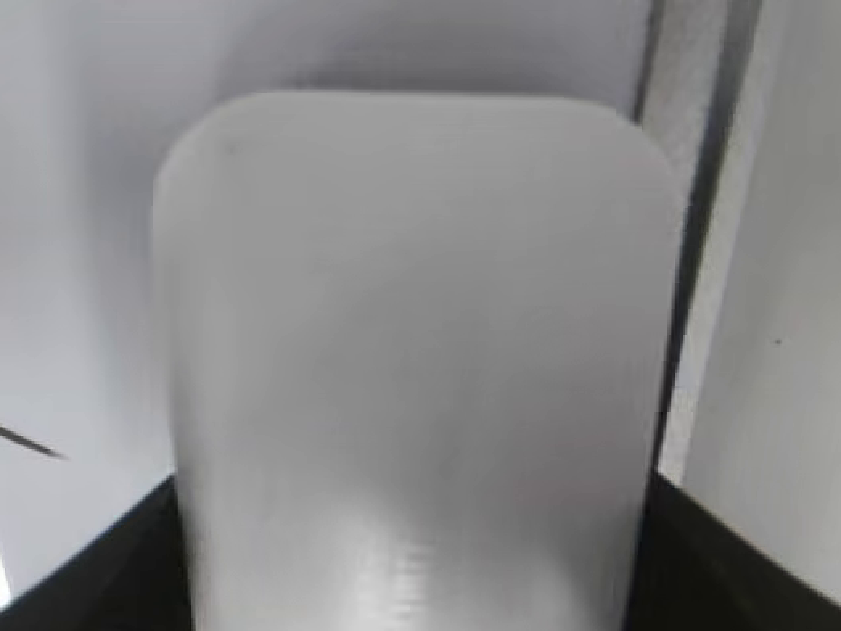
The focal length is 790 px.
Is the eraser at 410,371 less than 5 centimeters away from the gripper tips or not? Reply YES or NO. YES.
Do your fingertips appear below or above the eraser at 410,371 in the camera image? Below.
